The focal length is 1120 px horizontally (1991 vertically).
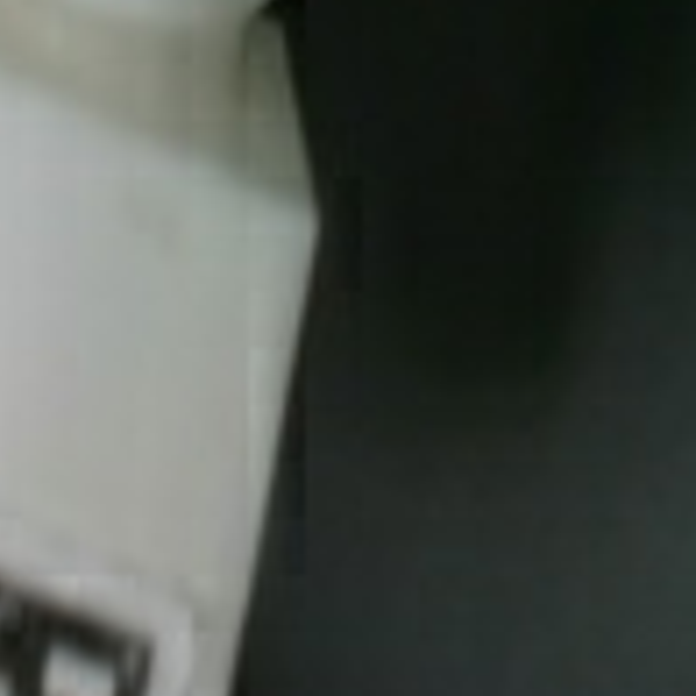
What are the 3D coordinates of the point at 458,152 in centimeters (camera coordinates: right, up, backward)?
(1.0, 1.0, -10.7)

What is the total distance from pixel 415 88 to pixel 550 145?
0.013m

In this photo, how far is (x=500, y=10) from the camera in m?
0.105

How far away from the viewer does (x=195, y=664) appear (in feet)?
0.261

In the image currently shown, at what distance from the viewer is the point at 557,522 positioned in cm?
11.8

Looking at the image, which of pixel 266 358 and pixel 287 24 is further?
pixel 287 24

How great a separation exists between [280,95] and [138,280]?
0.053 feet

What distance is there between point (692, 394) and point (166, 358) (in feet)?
0.205

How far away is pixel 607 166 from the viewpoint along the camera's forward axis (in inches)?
4.33

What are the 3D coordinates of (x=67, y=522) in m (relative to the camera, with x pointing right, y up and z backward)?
(-0.019, -0.007, -0.076)

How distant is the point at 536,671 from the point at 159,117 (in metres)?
0.065

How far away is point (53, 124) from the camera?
69mm

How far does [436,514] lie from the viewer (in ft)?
0.381

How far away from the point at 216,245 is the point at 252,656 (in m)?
0.050

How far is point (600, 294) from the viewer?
0.370 ft

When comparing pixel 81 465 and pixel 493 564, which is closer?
pixel 81 465

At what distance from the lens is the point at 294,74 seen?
0.339 feet

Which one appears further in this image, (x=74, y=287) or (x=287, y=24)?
(x=287, y=24)

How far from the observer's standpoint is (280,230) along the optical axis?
0.073 m

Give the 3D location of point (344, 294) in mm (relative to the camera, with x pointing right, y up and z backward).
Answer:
(0, 3, -109)

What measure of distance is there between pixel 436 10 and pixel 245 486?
0.126 feet
